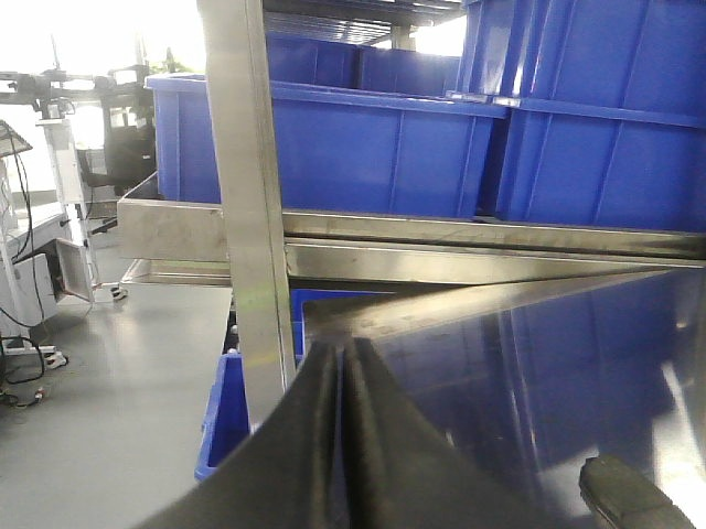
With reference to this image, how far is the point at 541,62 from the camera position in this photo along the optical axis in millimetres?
695

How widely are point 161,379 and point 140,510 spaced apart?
67.8 centimetres

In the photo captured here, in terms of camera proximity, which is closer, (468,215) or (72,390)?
(468,215)

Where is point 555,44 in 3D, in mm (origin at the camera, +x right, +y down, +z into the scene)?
(272, -249, 691)

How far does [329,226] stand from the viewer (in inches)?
26.52

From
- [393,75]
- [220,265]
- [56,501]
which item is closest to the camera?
[220,265]

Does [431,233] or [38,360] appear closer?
[431,233]

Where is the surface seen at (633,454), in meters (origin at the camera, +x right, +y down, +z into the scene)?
(0.191, 0.139, 0.356)

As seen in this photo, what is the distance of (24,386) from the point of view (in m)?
2.016

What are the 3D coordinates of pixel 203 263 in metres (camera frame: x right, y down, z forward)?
(-0.172, 0.029, 0.682)

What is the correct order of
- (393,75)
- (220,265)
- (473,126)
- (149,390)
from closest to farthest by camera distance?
1. (220,265)
2. (473,126)
3. (393,75)
4. (149,390)

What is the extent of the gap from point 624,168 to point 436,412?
513mm

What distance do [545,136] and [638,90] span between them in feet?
0.439

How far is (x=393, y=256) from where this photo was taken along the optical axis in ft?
2.134

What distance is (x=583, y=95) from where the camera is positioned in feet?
2.337

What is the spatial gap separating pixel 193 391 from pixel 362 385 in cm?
200.3

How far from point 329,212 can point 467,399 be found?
0.320m

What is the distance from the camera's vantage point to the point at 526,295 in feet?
2.072

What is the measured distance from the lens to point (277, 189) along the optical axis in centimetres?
59.7

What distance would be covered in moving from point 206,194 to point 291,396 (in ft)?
2.113

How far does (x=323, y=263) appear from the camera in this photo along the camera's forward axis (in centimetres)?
64.0

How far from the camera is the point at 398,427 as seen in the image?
0.268 ft
